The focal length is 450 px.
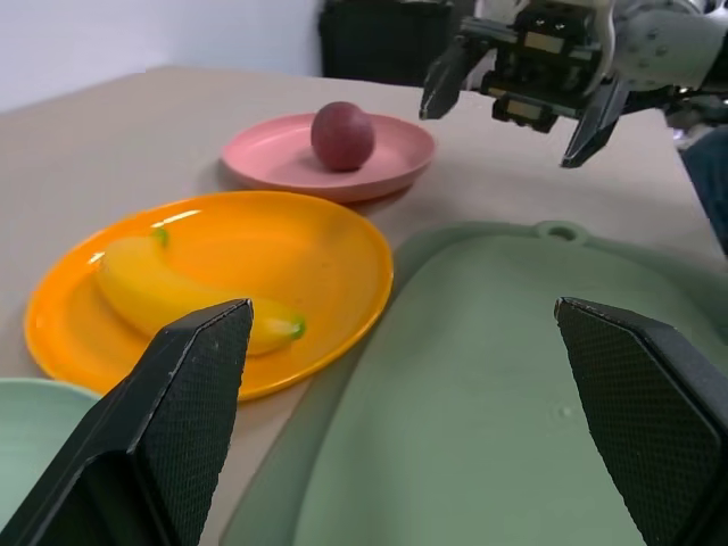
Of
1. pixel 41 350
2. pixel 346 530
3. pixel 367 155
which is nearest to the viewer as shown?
pixel 346 530

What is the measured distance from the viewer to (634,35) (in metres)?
0.254

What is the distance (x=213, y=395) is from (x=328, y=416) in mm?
119

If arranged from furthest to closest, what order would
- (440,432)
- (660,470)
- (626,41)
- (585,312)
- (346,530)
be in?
1. (626,41)
2. (440,432)
3. (346,530)
4. (585,312)
5. (660,470)

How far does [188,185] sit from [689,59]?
0.383 metres

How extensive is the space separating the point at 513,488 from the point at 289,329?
12.1 cm

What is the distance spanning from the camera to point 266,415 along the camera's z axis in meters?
0.194

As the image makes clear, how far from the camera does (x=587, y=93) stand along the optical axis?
24.4 centimetres

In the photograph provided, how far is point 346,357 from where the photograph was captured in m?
0.218

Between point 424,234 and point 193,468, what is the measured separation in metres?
0.272

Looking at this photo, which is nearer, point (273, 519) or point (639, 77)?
point (273, 519)

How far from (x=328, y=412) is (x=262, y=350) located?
0.165 feet

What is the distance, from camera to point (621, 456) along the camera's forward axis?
0.077m

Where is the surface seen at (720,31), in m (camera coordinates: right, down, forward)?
(0.203, -0.141, 0.252)

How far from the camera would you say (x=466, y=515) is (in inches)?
6.05

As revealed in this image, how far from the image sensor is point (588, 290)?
0.265 metres

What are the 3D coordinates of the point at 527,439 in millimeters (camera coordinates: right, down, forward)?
(66, 67, 180)

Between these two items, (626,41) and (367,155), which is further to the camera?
(367,155)

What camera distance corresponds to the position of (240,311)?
3.73 inches

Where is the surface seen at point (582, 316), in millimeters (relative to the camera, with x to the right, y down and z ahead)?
(44, 8, 89)

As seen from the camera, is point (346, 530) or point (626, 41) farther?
point (626, 41)

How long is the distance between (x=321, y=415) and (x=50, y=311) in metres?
0.163

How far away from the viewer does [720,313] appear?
0.254 m
